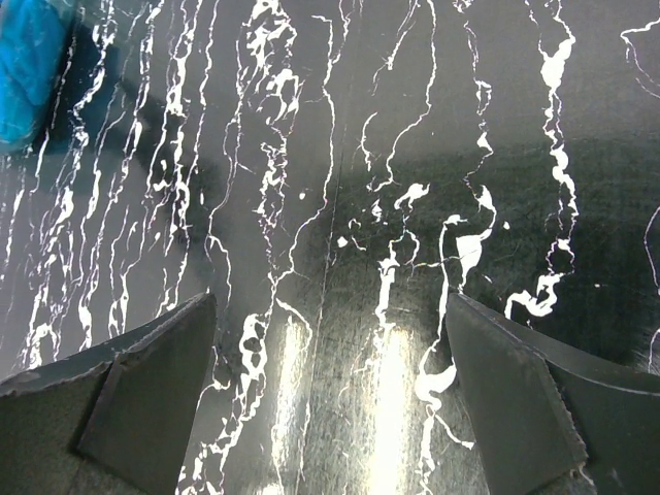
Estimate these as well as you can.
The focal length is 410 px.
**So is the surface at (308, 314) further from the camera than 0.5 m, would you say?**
no

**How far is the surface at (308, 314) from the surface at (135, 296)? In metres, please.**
approximately 0.185 m

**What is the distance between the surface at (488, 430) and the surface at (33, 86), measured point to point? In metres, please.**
approximately 0.609 m

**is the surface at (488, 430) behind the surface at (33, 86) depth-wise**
no

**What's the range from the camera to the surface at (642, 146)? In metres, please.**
approximately 0.187 m

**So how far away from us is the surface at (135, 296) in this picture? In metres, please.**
approximately 0.357 m

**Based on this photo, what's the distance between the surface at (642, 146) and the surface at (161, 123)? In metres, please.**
approximately 0.376 m

